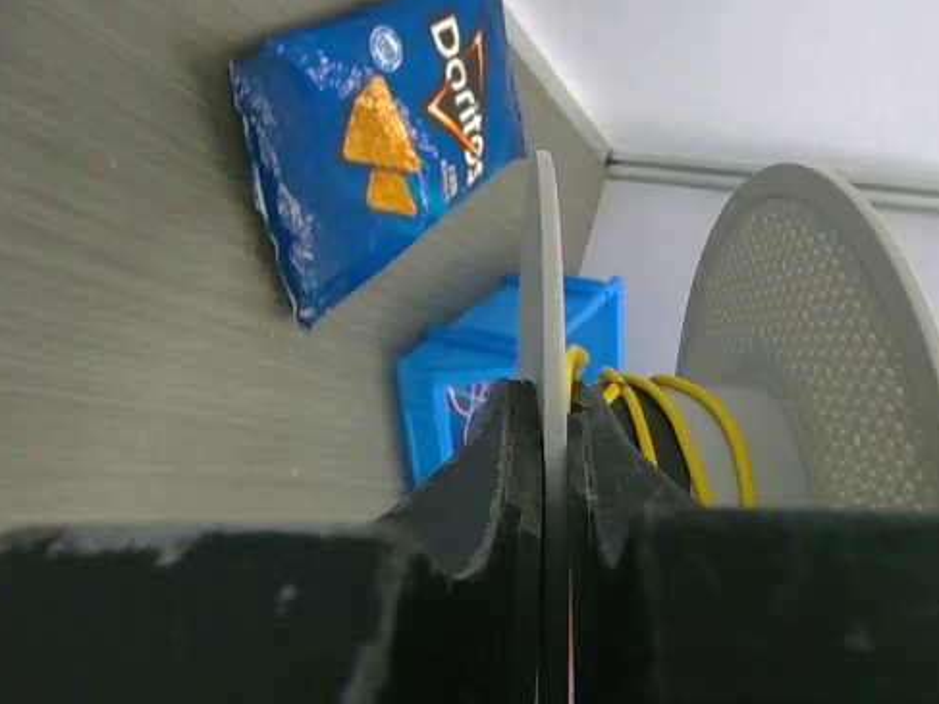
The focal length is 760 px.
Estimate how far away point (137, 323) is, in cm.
41.7
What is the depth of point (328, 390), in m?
0.564
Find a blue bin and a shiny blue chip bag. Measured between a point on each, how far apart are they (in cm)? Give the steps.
Blue bin: pixel (444, 379), depth ≈ 59.3 cm
Shiny blue chip bag: pixel (380, 112), depth ≈ 52.6 cm
Difference across the image ≈ 19.4 cm
Depth difference = 59.3 − 52.6 = 6.7 cm
Straight-line distance = √(difference across the image² + depth difference²) = √(19.4² + 6.7²) = 20.5 cm
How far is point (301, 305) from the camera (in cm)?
49.7
